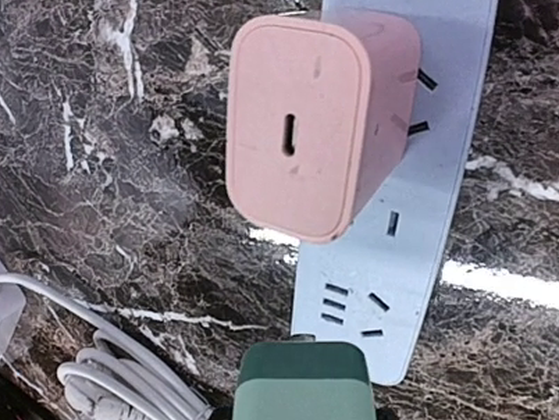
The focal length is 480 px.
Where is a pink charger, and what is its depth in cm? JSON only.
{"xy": [321, 85], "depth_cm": 8.0}
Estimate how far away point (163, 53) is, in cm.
17.9
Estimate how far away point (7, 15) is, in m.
0.215
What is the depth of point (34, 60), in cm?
21.6
